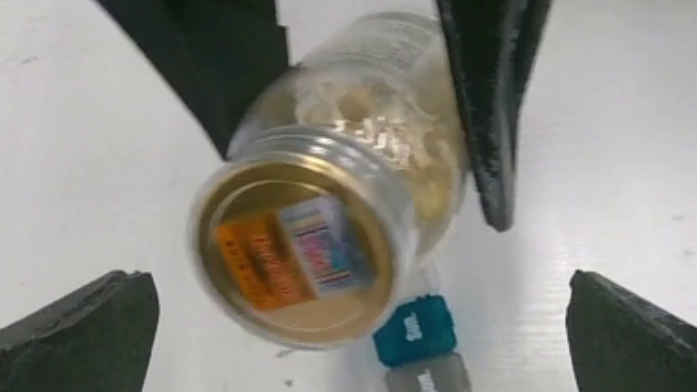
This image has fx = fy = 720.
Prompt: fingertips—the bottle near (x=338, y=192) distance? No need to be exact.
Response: 0.04 m

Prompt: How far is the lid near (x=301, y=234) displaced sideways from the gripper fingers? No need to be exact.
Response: Left by 0.01 m

